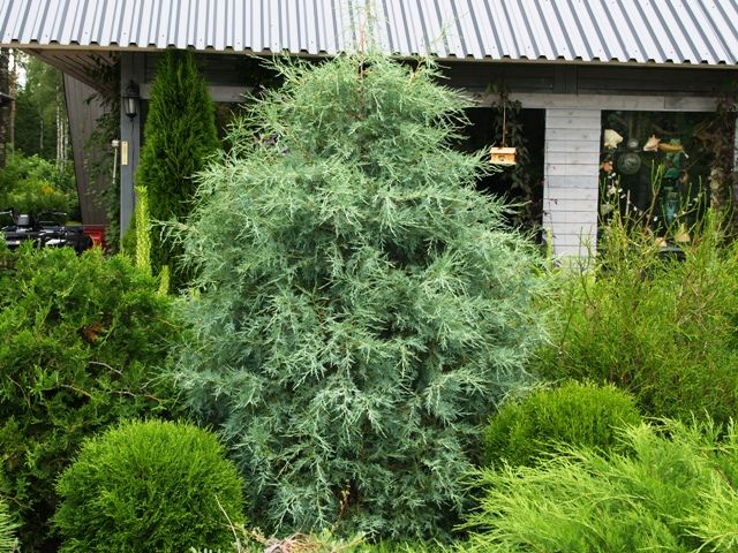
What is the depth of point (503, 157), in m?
8.727
